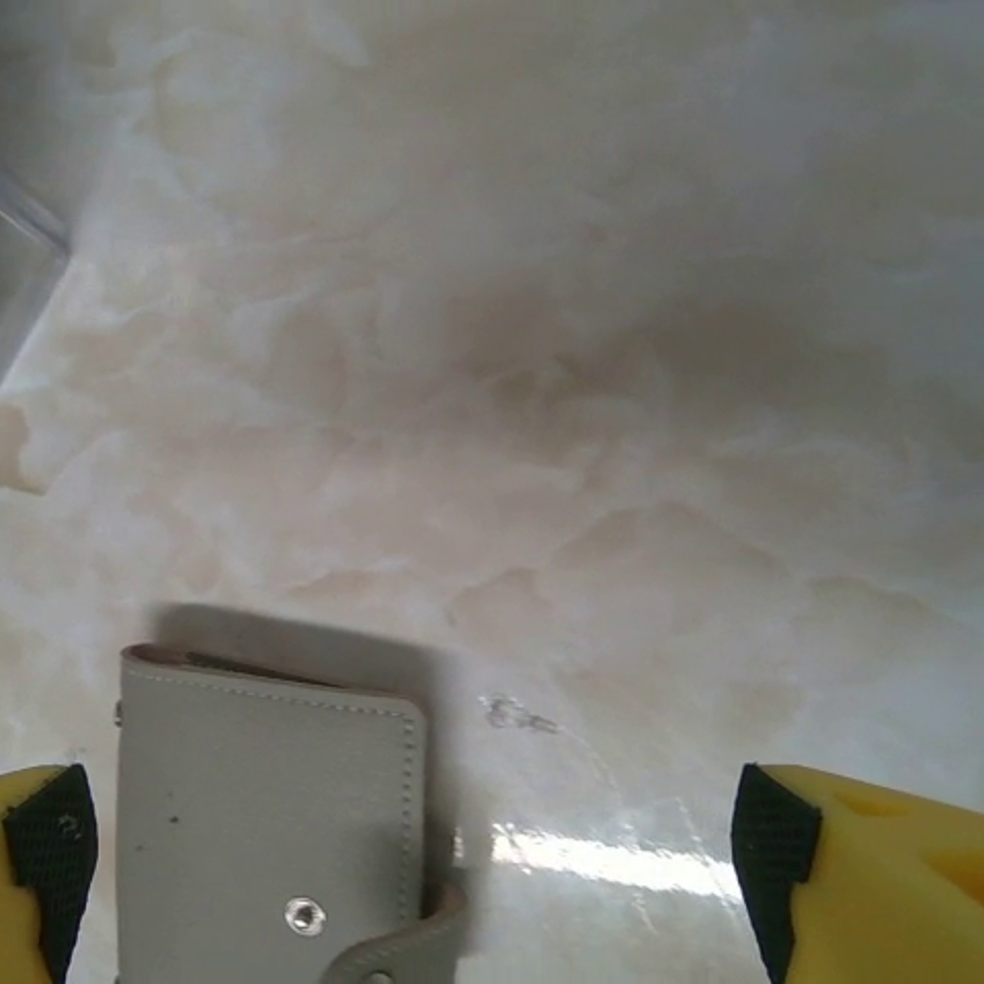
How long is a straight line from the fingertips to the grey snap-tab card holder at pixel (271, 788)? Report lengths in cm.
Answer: 9.4 centimeters from the fingertips.
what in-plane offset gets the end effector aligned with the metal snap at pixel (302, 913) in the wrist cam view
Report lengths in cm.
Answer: The offset is 2.5 centimeters to the left and 9.1 centimeters down.
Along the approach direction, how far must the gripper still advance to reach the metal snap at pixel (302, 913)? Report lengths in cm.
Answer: Something like 5.4 centimeters.
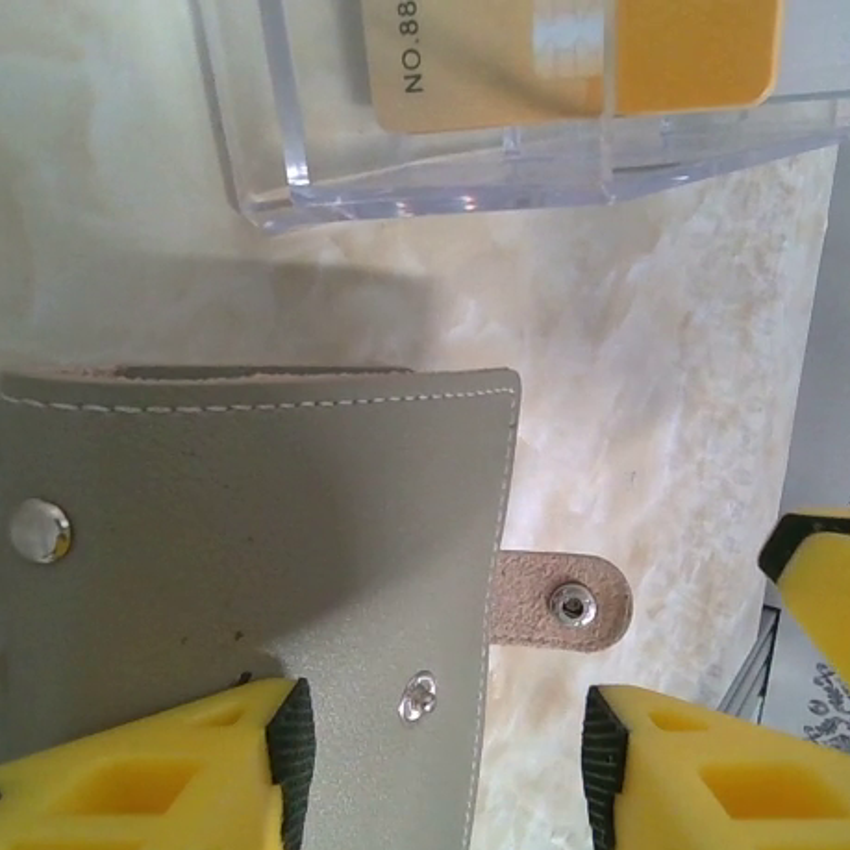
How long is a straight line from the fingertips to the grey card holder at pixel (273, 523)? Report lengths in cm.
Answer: 3.4 centimeters from the fingertips.
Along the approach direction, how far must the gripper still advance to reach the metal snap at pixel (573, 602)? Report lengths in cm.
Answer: Something like 4.7 centimeters.
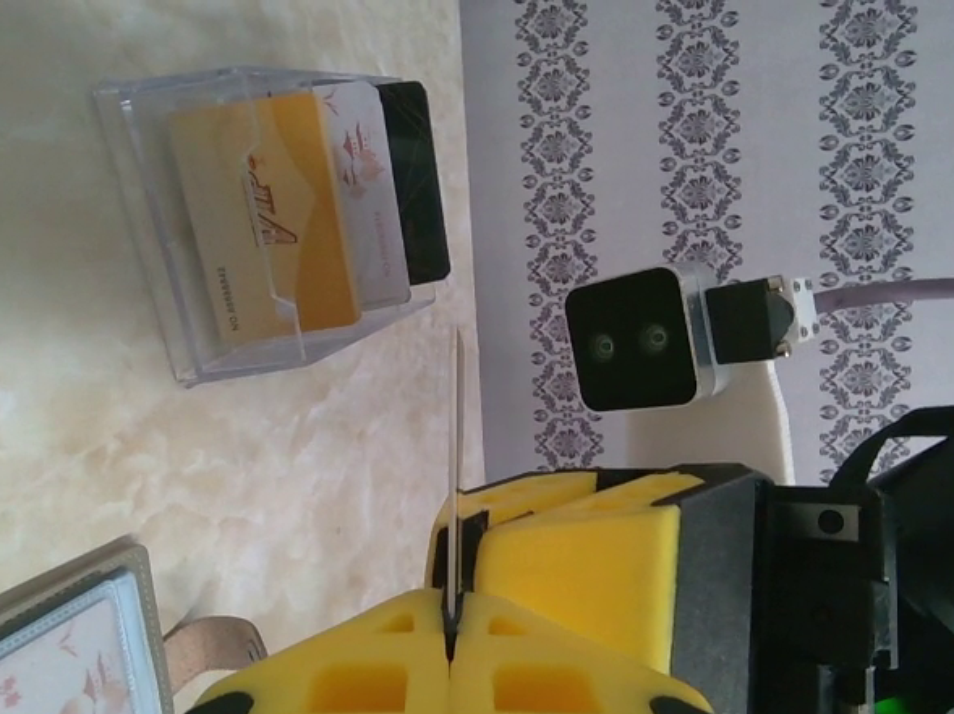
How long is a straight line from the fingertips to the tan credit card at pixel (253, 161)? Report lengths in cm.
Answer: 19.3 centimeters from the fingertips.
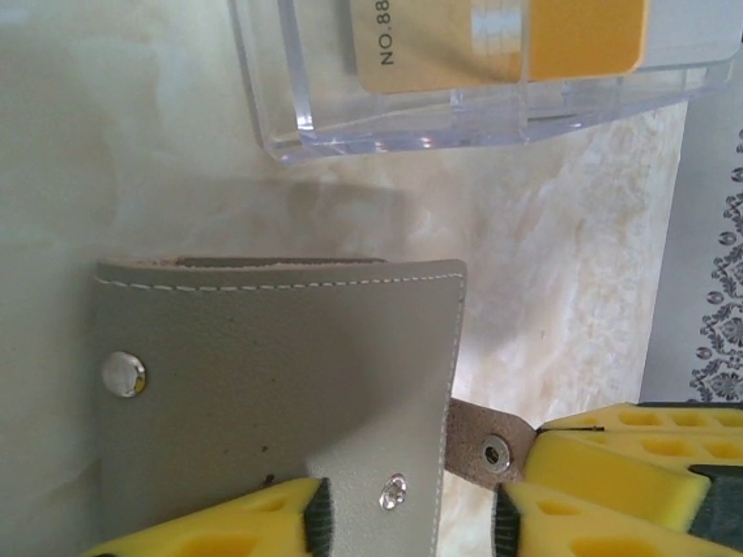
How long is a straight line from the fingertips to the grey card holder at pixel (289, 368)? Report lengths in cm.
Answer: 3.4 centimeters from the fingertips.
